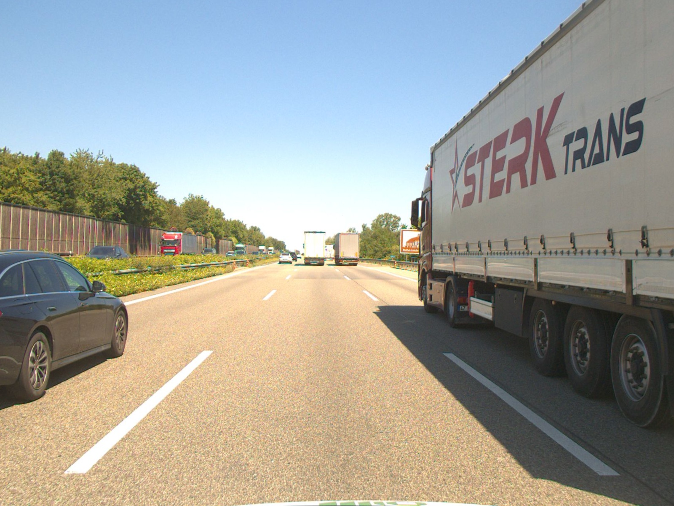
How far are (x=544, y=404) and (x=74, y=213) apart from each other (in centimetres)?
7935

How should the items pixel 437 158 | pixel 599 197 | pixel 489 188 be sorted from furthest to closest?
pixel 437 158 > pixel 489 188 > pixel 599 197

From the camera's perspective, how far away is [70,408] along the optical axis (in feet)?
22.0

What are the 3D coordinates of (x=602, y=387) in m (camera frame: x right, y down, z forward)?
(2.88, 1.39, 7.39)

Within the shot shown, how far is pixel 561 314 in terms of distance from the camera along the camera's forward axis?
8.35 meters

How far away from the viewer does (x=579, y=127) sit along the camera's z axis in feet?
24.2

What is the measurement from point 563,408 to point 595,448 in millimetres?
1279

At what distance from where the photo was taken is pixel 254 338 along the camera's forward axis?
12248 mm

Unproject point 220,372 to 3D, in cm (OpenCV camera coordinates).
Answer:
(-151, 147, 882)

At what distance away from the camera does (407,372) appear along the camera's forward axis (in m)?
8.73

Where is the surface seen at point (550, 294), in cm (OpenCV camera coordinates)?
(278, 51, 884)

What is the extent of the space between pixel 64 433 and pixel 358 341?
665cm

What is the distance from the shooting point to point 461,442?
5.56 meters

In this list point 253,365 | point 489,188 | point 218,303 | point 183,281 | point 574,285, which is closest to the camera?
point 574,285

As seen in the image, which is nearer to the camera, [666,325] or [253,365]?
[666,325]

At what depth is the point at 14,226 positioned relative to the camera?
62.2 meters

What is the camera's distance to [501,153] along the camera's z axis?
10.4 metres

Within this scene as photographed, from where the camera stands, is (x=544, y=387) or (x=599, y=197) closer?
(x=599, y=197)

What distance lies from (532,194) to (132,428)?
5.81 metres

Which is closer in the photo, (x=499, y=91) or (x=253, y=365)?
(x=253, y=365)

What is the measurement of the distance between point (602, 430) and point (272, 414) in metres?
2.96

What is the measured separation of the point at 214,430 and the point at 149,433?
54 cm

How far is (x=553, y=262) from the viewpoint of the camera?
27.1 ft
